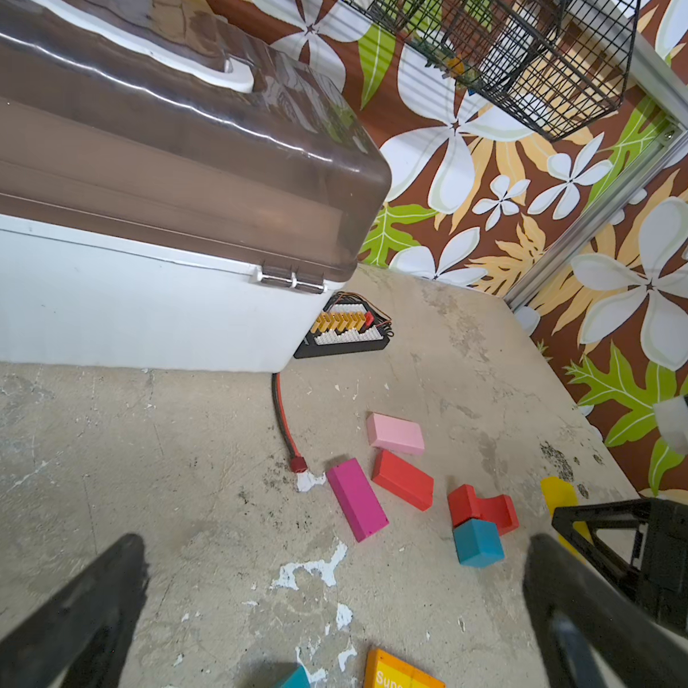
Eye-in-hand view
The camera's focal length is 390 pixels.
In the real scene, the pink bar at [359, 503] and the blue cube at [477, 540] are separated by 116 millimetres, point to point.
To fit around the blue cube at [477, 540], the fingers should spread 41 millimetres.
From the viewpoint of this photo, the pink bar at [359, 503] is 332 millimetres away.
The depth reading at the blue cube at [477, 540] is 348 millimetres.
